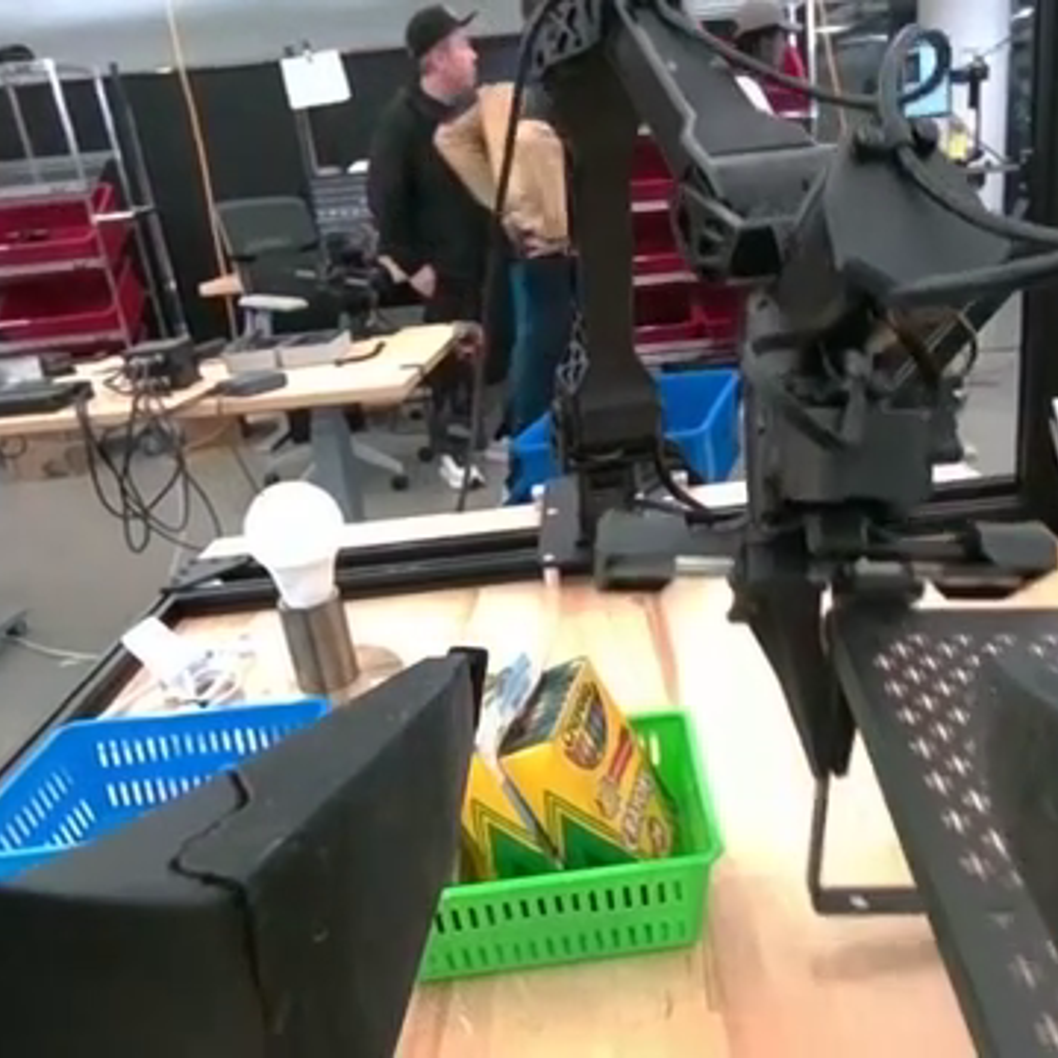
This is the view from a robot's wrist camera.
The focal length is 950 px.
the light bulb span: 7.6 centimeters
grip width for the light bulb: 5.3 centimeters
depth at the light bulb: 57.4 centimeters
